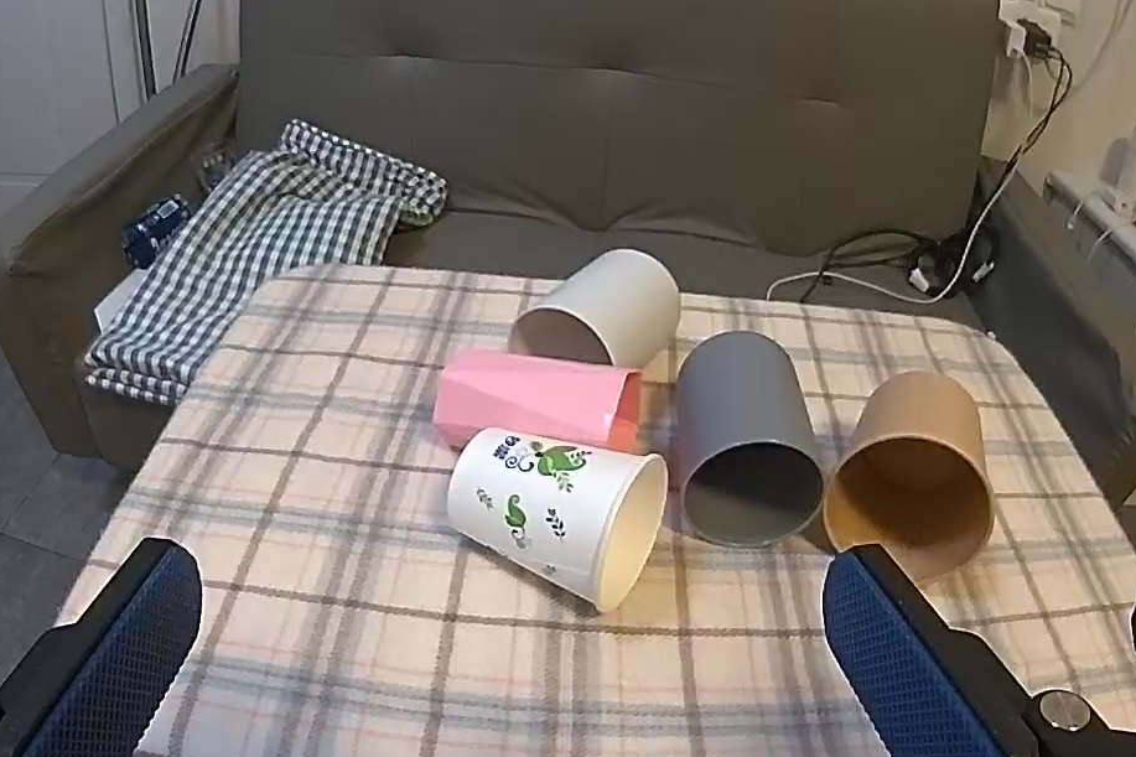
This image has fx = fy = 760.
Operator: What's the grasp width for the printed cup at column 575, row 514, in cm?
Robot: 5.6 centimetres, roughly.
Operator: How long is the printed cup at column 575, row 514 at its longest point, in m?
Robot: I'd put the printed cup at column 575, row 514 at 0.098 metres.
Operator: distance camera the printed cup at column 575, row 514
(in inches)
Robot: It's roughly 11.8 inches from the lens.
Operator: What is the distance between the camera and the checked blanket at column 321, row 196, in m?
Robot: 1.006 metres or so.
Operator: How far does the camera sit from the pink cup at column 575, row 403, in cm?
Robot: Looks like 36.1 centimetres.
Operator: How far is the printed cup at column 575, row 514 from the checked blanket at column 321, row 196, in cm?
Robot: Just about 80.4 centimetres.
